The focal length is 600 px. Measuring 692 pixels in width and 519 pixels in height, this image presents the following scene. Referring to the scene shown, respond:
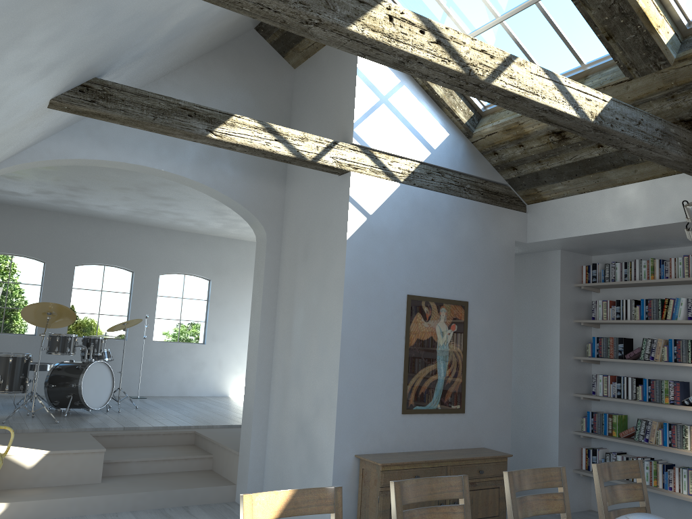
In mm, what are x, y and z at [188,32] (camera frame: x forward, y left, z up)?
(4577, 1200, 1732)

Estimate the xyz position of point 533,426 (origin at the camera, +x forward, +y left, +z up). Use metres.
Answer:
(6.57, -2.06, -1.83)

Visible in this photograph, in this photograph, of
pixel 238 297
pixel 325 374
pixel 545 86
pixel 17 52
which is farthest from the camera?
pixel 238 297

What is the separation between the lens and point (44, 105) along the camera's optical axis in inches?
158

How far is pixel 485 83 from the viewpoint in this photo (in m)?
3.33

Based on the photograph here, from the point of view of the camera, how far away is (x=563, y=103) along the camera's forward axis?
3.66 metres

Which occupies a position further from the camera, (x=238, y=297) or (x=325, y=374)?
(x=238, y=297)

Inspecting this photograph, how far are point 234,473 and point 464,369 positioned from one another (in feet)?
8.30

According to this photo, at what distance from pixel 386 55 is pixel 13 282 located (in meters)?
8.51

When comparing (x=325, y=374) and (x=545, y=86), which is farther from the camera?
(x=325, y=374)

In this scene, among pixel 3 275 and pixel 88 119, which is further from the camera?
pixel 3 275

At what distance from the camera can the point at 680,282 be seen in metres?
5.78

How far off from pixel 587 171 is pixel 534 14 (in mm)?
1529

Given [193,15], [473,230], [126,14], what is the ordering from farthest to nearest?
[473,230] > [193,15] > [126,14]

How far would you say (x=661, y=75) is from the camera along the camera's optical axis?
4.33 metres

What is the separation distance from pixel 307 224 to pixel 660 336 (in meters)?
3.73

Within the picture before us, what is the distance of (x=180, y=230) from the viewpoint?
10.9 meters

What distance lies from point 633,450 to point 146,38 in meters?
5.89

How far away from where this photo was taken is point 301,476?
525 cm

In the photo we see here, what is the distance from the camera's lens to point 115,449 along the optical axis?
6.59m

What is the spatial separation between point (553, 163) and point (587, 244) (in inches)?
42.6

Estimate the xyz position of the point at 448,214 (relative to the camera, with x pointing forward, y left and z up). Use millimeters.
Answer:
(5721, -977, 429)

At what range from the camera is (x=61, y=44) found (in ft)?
10.1
